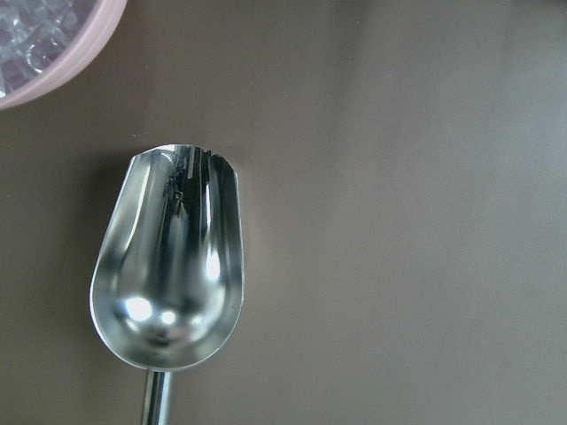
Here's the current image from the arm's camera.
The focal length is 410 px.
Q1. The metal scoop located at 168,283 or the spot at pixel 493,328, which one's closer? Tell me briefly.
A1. That's the metal scoop located at 168,283.

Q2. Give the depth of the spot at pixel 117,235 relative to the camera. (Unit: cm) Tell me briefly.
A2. Looks like 26.7 cm.

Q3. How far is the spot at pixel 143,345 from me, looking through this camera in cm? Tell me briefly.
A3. It's 27.0 cm away.

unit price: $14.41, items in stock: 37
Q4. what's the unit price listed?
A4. the unit price is $14.41.

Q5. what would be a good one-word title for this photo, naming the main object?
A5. scoop

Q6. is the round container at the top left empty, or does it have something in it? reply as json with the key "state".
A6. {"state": "has something in it"}

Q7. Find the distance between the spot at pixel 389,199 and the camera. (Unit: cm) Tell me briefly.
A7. I'd estimate 30.3 cm.

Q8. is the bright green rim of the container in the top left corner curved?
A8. it's curved, but the rim is pale pink rather than bright green.

